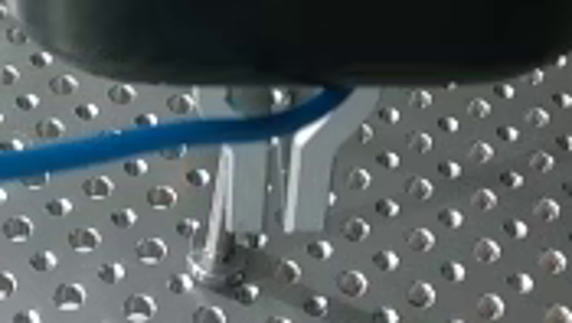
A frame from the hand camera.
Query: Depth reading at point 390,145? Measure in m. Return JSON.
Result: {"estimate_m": 0.332}
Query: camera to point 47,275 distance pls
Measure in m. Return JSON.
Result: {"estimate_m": 0.280}
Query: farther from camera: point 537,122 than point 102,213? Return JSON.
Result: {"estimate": true}
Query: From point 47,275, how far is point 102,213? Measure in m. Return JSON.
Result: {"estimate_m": 0.027}
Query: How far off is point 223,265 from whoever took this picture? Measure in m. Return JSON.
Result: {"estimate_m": 0.286}
